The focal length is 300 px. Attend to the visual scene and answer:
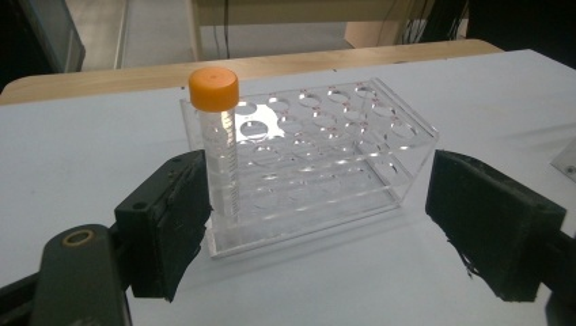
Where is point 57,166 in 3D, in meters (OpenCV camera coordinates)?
(-0.188, 0.003, 0.240)

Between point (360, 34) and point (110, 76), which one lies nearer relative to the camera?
point (110, 76)

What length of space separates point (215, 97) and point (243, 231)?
108 mm

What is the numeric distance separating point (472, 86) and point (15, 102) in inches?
22.21

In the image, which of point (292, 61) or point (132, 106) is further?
point (292, 61)

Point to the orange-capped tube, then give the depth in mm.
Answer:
[216,136], 135 mm

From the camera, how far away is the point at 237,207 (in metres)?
0.174

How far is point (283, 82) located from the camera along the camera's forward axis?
14.48 inches

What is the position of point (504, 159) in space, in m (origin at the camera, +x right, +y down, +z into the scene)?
(0.219, -0.004, 0.295)

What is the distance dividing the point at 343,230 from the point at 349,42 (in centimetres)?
226.6

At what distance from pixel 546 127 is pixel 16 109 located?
1.885ft

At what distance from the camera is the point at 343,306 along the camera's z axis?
178mm

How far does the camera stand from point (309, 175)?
17.5cm

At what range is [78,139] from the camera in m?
0.265

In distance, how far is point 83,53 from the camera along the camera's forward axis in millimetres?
1577

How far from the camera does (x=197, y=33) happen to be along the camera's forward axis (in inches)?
56.61

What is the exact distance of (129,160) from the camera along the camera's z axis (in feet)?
0.825

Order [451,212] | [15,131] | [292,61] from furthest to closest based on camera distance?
[292,61] → [15,131] → [451,212]
